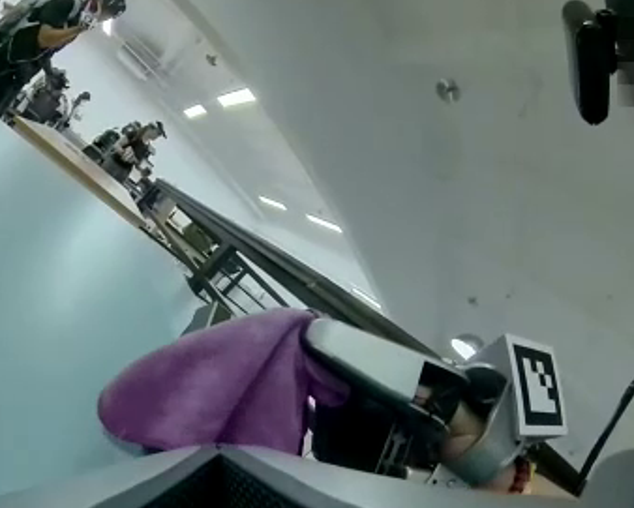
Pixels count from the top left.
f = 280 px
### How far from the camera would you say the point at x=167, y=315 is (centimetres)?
Around 41.7 cm

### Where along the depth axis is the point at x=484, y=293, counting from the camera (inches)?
Around 159.4 in

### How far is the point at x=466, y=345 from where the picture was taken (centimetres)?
Around 351.5 cm

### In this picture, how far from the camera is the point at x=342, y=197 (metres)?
Around 3.429 m

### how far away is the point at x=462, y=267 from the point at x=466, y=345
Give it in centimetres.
Around 101.7 cm

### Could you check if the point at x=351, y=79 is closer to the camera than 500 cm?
Yes

